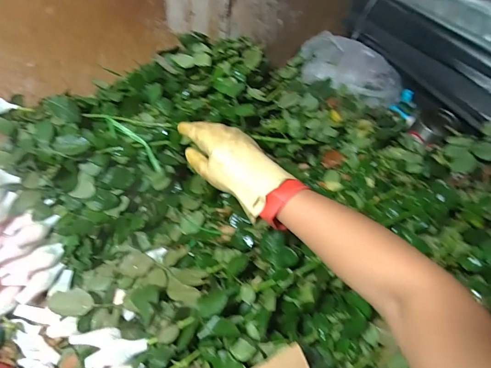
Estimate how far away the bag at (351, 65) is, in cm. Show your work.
Opposite edges: (300, 49), (402, 88)
Real span ≈ 31.3 cm
Apparent span = √((402 - 300)² + (88 - 49)²) = 109 px
Focal length ≈ 330 px
Depth = focal length × real span / apparent span = 330 × 31.3 / 109 = 94.8 cm
